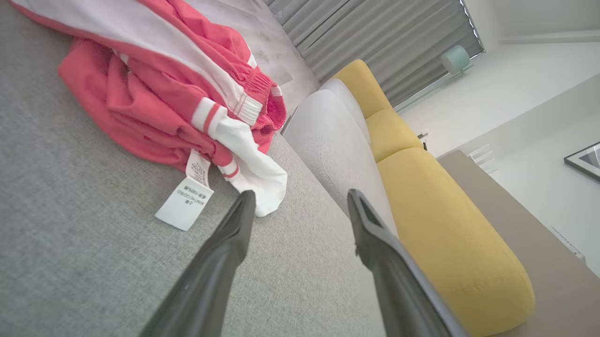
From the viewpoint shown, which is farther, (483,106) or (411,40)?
(411,40)

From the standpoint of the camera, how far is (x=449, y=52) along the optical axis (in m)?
2.702

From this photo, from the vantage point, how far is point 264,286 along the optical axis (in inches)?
7.76

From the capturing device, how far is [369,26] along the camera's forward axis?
3.070 m

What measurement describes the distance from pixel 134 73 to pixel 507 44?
4.056 m

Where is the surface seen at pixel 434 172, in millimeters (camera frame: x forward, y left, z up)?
(1264, -747, 35)

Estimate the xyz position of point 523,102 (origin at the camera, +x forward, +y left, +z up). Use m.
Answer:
(1.678, -1.716, 0.585)

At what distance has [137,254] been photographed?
134 millimetres

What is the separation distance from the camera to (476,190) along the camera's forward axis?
4.458ft

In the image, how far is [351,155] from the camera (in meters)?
0.862

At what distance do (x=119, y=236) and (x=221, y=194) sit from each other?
0.278 feet

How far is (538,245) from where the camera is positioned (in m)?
0.917

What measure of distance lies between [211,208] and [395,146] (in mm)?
1751

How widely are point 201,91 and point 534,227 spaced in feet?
4.689

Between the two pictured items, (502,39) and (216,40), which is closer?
(216,40)

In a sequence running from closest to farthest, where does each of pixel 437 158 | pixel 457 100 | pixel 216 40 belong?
pixel 216 40 → pixel 437 158 → pixel 457 100

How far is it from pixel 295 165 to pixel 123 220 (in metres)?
0.266

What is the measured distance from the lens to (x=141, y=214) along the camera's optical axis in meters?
0.146

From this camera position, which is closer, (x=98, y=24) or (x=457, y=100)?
(x=98, y=24)

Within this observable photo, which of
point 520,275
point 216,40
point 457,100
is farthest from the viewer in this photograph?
point 457,100

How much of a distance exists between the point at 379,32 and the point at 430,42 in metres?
0.702

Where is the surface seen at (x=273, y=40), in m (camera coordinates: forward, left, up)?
(2.383, 0.276, 1.458)

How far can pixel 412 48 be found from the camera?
3.114m
